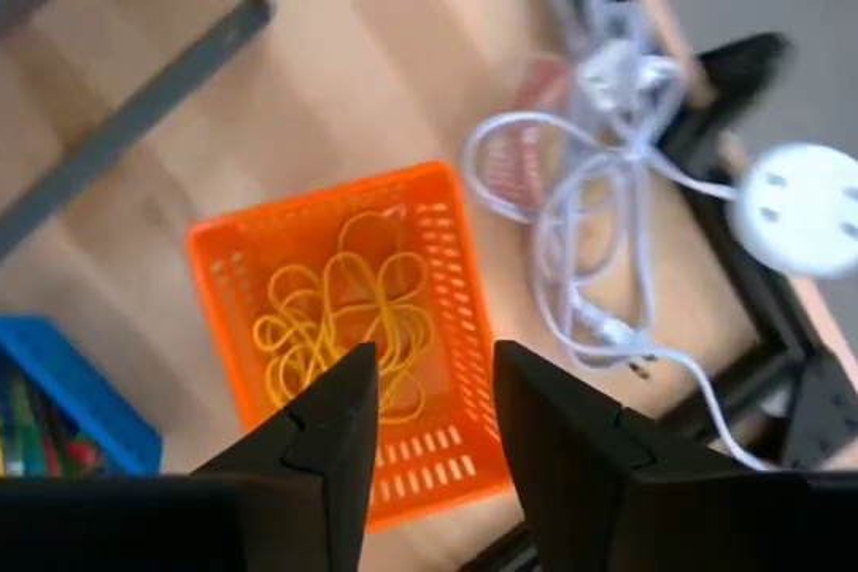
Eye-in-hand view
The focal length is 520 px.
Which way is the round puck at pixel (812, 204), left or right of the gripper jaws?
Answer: right
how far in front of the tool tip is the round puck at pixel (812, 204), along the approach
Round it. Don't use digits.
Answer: sixteen centimetres
